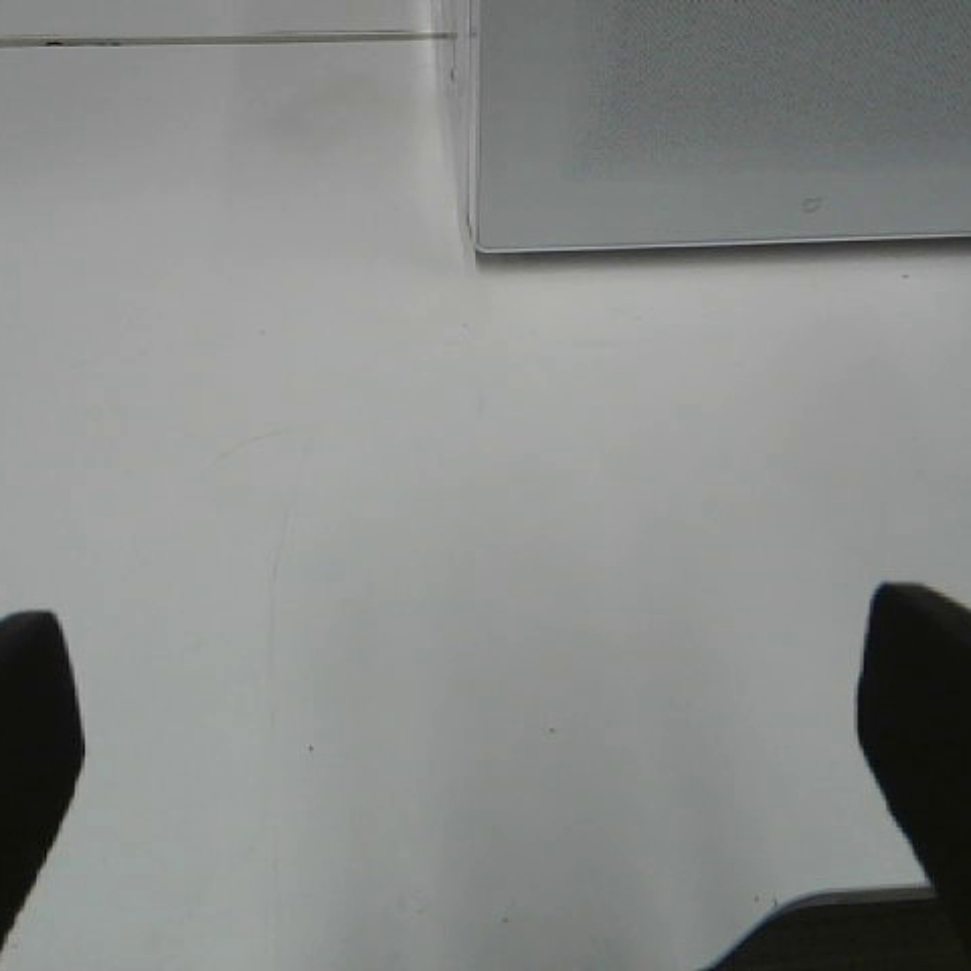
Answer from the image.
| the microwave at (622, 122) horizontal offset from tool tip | right: 80 millimeters |
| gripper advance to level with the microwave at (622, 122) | 413 millimeters |
